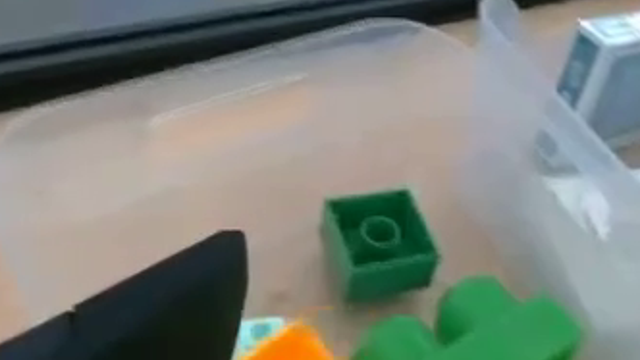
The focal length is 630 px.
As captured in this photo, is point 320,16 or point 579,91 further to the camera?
point 320,16

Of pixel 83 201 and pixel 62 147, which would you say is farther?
pixel 83 201

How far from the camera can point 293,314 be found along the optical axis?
219mm

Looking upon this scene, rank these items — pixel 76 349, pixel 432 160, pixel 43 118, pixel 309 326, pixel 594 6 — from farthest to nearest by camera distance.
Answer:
pixel 594 6 → pixel 432 160 → pixel 309 326 → pixel 43 118 → pixel 76 349

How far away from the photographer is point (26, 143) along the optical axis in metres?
0.16

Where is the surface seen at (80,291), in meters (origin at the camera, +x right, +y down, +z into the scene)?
(-0.077, 0.036, 0.218)

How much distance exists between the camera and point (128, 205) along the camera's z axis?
24.4cm

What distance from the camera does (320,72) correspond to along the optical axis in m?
0.20

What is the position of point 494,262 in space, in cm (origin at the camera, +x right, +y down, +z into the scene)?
(6.8, 3.2, 23.8)

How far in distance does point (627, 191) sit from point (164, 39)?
208mm

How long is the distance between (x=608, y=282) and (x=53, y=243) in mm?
187

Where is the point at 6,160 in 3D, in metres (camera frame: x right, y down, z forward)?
(-0.073, -0.005, 0.158)

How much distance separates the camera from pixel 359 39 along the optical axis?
0.20 meters

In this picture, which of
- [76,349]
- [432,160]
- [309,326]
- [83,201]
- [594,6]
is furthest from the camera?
[594,6]

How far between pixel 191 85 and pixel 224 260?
94 mm

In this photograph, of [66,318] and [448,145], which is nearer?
[66,318]

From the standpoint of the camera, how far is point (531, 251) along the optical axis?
0.746ft

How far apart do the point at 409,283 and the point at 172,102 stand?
0.10m

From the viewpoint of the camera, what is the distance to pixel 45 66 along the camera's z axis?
26.8cm

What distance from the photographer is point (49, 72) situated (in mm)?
269

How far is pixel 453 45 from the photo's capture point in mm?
202

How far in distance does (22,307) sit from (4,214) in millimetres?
66

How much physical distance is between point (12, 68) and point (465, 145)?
0.18 m
